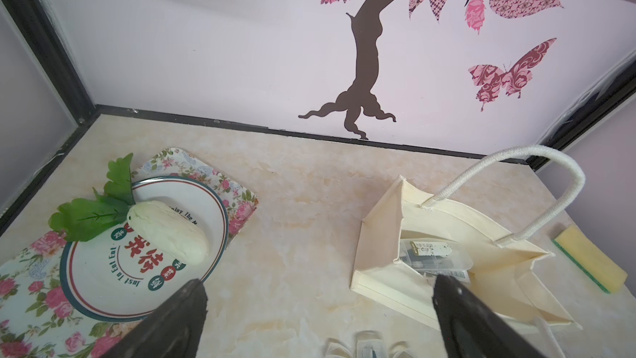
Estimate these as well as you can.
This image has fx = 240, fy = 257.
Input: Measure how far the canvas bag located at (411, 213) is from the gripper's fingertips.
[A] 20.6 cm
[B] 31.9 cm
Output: [B]
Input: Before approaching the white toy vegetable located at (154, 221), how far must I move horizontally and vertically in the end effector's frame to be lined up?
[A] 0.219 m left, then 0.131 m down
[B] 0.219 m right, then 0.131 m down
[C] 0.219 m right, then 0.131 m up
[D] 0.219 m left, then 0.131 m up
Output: [A]
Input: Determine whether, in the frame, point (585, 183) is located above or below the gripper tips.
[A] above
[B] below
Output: [A]
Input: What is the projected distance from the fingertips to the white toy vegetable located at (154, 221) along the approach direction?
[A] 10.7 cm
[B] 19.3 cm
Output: [B]
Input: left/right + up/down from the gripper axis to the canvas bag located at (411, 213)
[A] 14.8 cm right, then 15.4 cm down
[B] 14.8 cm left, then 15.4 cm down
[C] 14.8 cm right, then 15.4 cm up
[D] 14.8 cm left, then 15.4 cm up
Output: [A]
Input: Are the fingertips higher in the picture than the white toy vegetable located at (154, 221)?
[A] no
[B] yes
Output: [A]
